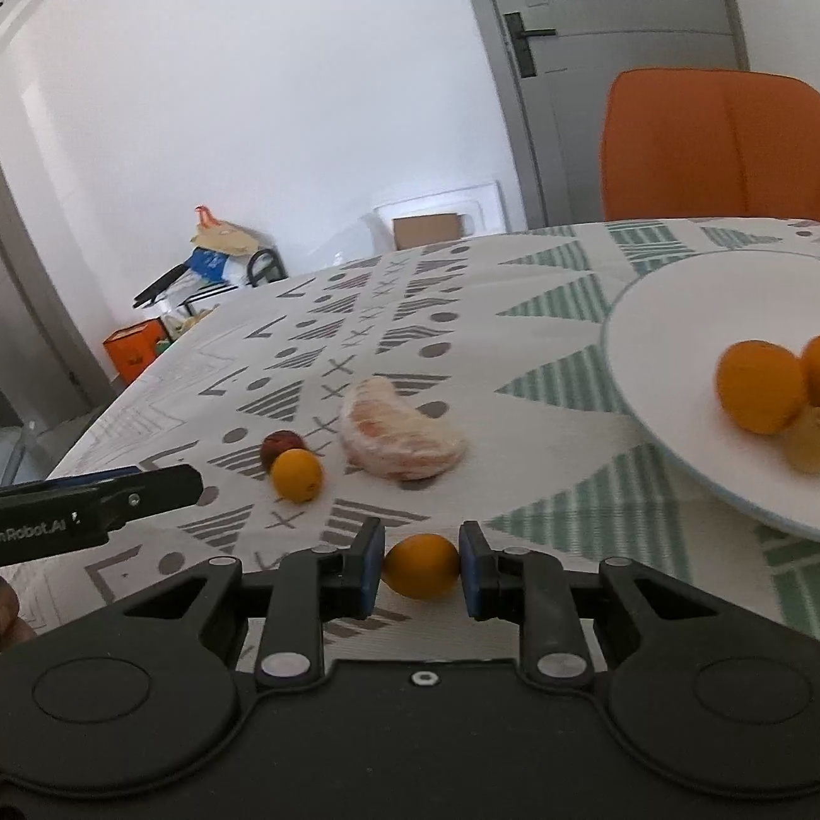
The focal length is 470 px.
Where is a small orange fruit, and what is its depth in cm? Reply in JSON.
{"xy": [421, 566], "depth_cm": 12.3}
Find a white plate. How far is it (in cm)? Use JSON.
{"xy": [656, 352], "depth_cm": 19.5}
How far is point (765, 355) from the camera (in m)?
0.151
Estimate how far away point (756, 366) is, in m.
0.152
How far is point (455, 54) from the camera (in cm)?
118.8
